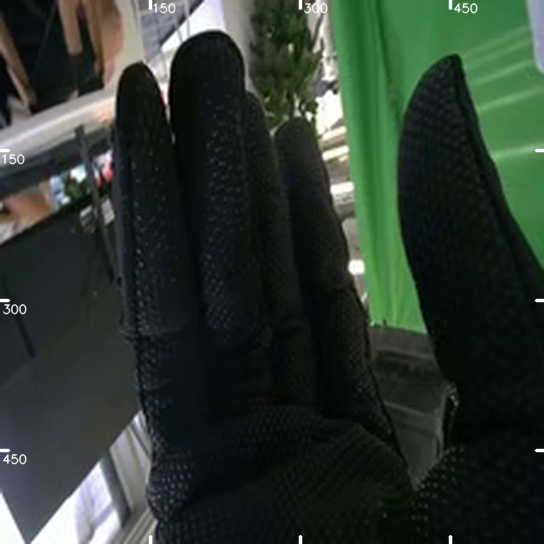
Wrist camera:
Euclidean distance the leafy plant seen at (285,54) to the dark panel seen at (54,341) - 76.7 inches.
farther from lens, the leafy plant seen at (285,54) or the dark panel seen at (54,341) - The leafy plant.
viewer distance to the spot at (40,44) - 27.1 inches.
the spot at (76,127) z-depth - 21.1 inches.
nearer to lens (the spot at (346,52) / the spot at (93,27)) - The spot at (93,27).
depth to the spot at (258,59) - 87.5 inches.
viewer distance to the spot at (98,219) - 24.5 inches.
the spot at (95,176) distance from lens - 24.2 inches.
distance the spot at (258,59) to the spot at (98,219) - 73.1 inches.
